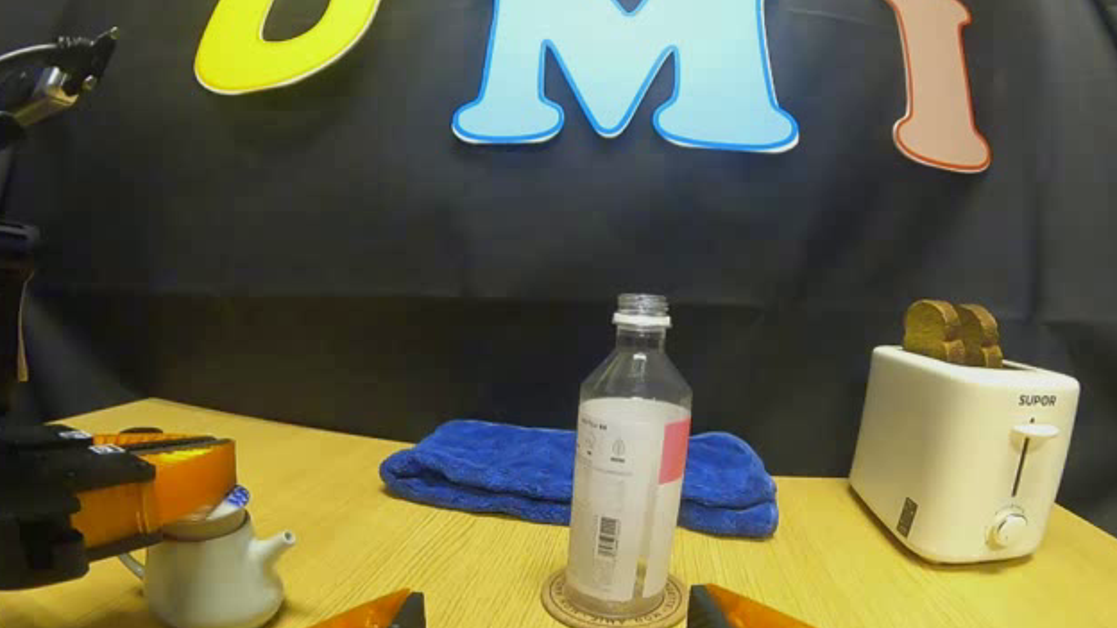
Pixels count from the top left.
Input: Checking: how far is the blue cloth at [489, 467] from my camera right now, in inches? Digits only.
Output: 17.2
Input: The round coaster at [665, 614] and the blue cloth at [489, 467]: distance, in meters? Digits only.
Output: 0.205
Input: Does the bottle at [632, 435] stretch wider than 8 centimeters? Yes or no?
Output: no
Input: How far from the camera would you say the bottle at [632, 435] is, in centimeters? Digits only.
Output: 25.8
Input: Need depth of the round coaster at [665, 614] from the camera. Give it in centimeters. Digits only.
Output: 27.8
